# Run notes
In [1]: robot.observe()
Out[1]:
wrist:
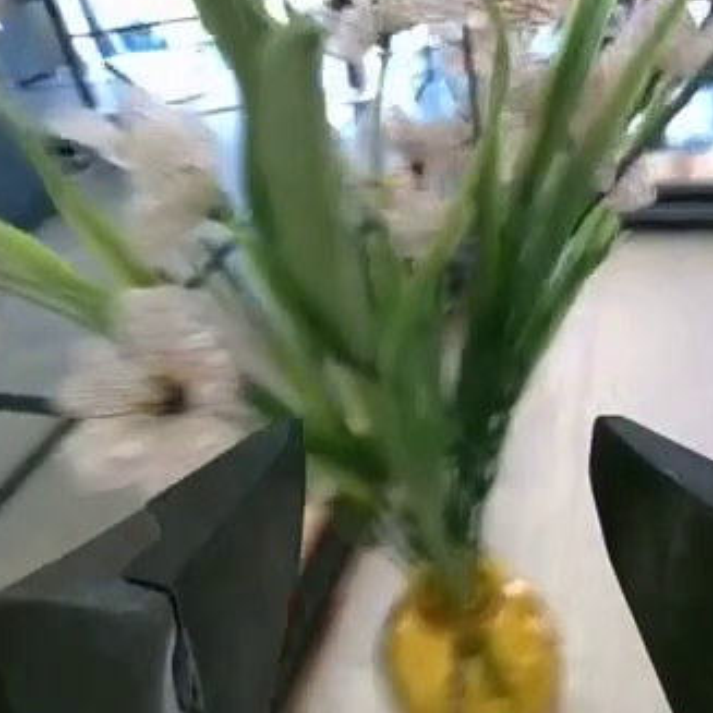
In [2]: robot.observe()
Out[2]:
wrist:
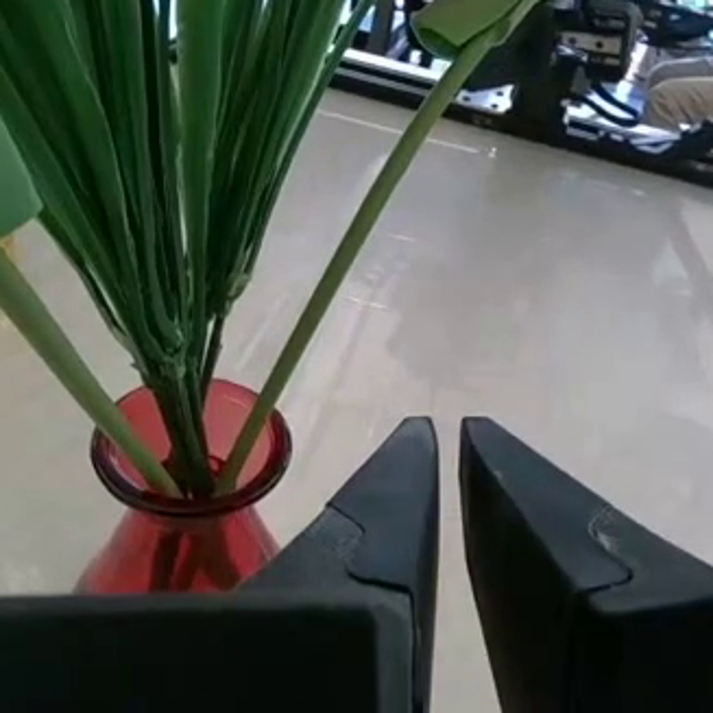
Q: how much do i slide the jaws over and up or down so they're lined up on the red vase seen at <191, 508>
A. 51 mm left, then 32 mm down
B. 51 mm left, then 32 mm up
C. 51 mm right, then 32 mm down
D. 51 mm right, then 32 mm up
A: A. 51 mm left, then 32 mm down
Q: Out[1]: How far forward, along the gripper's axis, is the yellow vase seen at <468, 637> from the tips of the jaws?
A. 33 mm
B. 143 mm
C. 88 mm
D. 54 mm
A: C. 88 mm
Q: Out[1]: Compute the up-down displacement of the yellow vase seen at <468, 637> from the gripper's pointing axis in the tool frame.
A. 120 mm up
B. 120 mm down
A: B. 120 mm down
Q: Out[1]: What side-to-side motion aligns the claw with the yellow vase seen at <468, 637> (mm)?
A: 18 mm right
